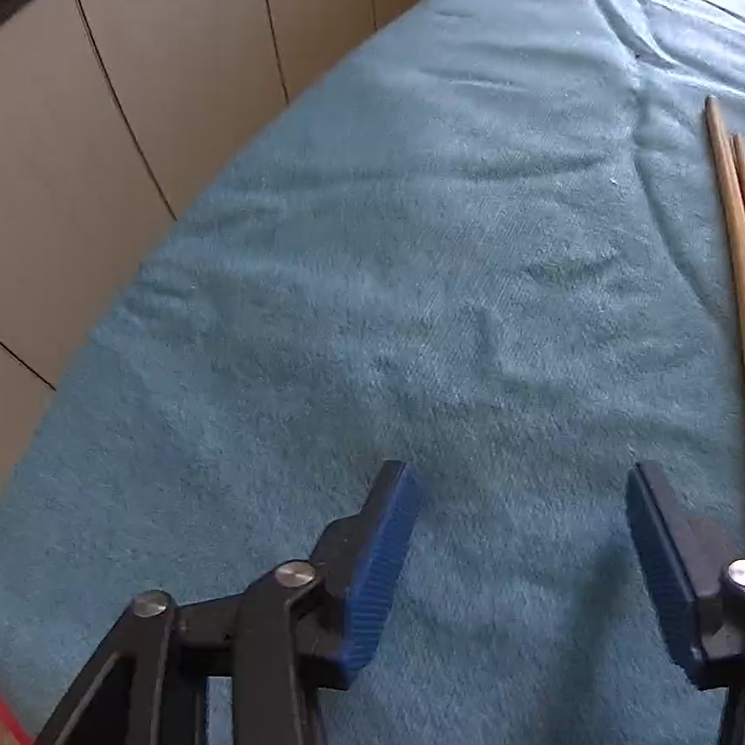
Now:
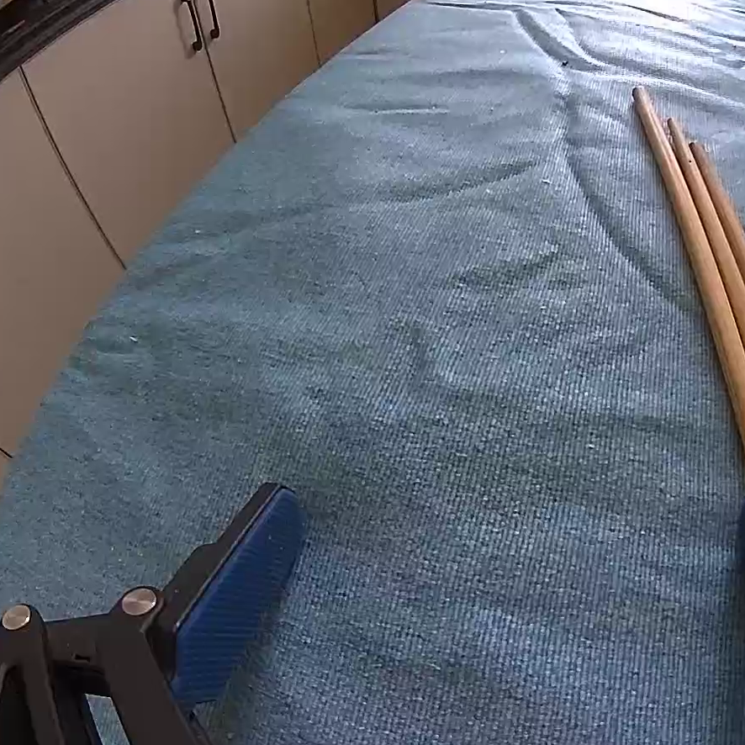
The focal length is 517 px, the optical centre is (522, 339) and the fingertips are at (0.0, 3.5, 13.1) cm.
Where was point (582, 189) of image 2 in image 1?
[647, 195]
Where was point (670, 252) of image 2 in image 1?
[719, 271]
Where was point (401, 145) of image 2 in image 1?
[474, 120]
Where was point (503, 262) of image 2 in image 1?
[567, 260]
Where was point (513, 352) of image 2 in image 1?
[569, 350]
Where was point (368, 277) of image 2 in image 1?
[438, 256]
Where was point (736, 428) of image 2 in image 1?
out of view
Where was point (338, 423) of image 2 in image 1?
[403, 397]
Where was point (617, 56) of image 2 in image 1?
[689, 55]
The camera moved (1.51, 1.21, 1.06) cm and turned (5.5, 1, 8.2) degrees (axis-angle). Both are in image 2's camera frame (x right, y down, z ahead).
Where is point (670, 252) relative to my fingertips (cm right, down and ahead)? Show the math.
Match in image 1: (719, 271)
Lens distortion: small
Without the rotation = (719, 271) rotated by (-5.5, -1, -8.2) degrees = (699, 295)
Disparity in y = 295 - 252 = 43 px
Pixels from centre = 295 - 339 = -44 px
Depth = (focal length * move down - pixels from centre * move ahead) / disparity = (517 * 1.21 - (-44) * 1.06) / 43 = (625.57 - (-46.64)) / 43 = 672.21 / 43 = 15.6 cm
Right of the camera ~ 4.7 cm
Down from the camera ~ -2.7 cm
From the fingertips = (right, down, depth) - fingertips = (4.7, -2.7, 15.6) - (0.0, 3.5, 13.1) = (4.7, -6.2, 2.5) cm
Between the fingers? no
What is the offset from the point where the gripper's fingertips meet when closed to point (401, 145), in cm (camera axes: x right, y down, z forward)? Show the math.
Match in image 1: (474, 120)
Lens distortion: too large to triangulate
Estimated depth ~ 19.6 cm
Right of the camera ~ -4.9 cm
Down from the camera ~ -7.9 cm
From the fingertips = (right, down, depth) - fingertips = (-4.9, -7.9, 19.6) - (0.0, 3.5, 13.1) = (-4.9, -11.4, 6.5) cm
Between the fingers? no
